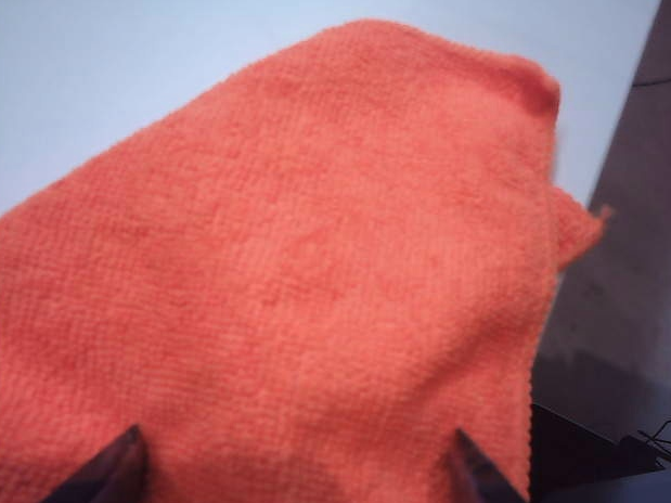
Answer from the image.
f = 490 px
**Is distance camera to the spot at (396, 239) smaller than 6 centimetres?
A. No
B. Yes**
A. No

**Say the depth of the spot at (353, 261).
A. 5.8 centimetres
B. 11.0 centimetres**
B. 11.0 centimetres

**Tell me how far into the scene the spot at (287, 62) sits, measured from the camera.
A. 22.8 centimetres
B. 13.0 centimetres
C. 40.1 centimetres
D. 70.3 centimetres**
B. 13.0 centimetres

